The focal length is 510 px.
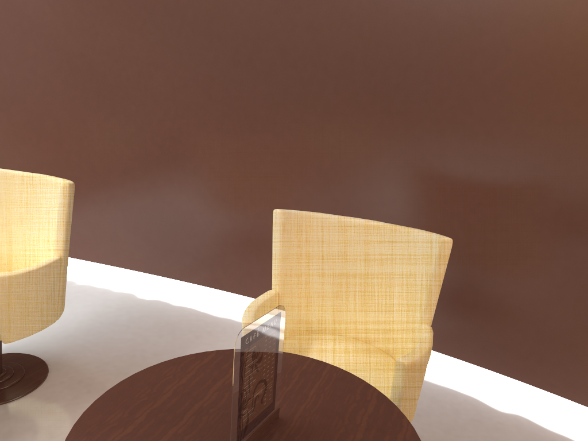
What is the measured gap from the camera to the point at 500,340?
269 cm

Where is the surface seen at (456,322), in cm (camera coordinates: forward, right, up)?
(281, 90, -56)

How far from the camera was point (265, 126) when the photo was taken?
3128mm

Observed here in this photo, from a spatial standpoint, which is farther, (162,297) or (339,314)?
(162,297)

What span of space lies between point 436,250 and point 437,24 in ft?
4.25

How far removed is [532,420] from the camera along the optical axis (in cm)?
252

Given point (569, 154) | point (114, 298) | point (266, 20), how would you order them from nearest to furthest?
point (569, 154) → point (266, 20) → point (114, 298)

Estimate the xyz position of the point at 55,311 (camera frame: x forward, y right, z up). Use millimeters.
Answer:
(2408, -1126, -430)

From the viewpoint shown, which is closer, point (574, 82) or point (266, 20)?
point (574, 82)

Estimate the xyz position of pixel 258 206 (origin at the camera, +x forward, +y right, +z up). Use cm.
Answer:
(327, -23, 9)

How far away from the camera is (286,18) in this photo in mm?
2922

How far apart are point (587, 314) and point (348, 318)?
3.83 ft

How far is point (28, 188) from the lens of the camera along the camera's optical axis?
2.62 meters

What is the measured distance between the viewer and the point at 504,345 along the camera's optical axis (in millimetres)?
2685

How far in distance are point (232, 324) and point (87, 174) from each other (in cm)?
155

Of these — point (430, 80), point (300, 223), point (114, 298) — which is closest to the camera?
point (300, 223)

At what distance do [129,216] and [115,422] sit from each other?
100 inches

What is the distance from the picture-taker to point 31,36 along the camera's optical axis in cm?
357

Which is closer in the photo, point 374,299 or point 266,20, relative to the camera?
point 374,299

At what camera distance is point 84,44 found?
3455 mm

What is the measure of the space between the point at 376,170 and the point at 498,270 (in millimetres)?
838

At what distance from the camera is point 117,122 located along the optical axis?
11.5 feet

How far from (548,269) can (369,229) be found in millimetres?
1001
